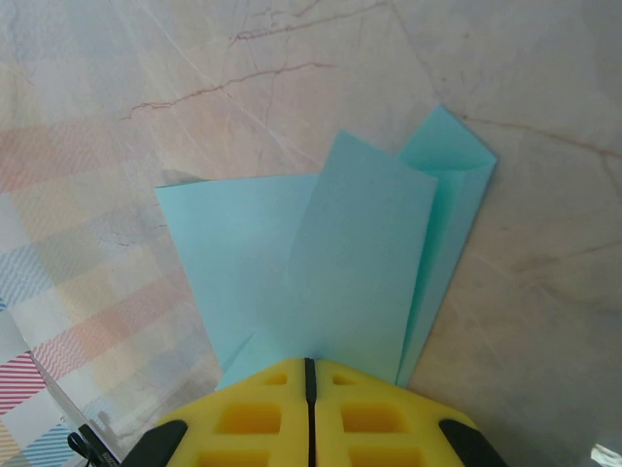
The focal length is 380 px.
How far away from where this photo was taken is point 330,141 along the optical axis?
2.48 inches

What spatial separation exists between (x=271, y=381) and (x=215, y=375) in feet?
0.23

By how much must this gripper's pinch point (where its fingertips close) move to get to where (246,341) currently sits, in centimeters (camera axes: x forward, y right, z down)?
(1.3, -1.8, -0.5)

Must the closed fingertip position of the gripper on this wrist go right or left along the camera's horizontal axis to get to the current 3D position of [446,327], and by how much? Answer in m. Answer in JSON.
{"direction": "right", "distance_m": 0.022}

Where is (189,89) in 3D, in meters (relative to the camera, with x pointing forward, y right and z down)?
(0.081, -0.025, -0.031)

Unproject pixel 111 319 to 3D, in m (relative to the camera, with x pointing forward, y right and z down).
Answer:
(0.200, -0.103, 0.045)

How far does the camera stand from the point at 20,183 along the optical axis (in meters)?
0.20

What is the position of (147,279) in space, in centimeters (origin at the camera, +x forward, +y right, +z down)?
(14.3, -6.0, 1.7)

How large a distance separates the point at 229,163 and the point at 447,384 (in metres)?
0.06

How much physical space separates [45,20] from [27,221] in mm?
164

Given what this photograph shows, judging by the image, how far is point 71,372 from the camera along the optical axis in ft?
1.28

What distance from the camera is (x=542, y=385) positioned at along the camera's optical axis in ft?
0.19

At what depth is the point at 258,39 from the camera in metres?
0.06

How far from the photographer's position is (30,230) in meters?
0.24

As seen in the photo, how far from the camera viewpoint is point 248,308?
0.10 meters

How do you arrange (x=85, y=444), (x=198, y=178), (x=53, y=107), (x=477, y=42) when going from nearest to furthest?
(x=477, y=42) → (x=198, y=178) → (x=53, y=107) → (x=85, y=444)

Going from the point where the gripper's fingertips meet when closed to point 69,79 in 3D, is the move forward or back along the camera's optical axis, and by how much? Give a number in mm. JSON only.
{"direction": "forward", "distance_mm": 22}

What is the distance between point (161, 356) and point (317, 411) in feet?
0.42

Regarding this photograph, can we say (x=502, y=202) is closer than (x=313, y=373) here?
Yes

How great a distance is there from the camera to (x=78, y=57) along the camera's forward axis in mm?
106

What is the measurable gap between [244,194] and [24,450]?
862mm

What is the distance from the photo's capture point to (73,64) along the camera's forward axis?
0.11 m

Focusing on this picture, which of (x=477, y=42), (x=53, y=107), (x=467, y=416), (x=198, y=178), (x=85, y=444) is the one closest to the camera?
(x=477, y=42)

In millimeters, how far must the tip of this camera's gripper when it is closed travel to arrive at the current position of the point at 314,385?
19

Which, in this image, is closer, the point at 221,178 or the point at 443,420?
the point at 443,420

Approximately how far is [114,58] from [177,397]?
15.1cm
